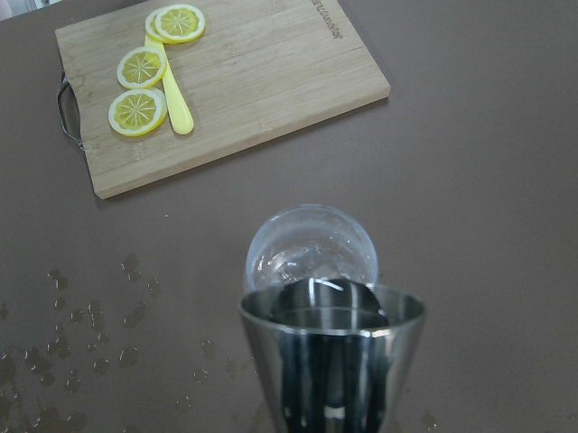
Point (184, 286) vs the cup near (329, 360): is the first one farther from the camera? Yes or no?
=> Yes
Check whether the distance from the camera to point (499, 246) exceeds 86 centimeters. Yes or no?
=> No
